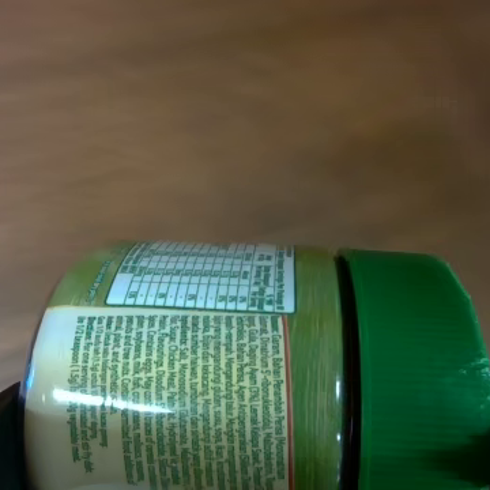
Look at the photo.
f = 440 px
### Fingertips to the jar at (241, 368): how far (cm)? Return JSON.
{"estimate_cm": 2.7}

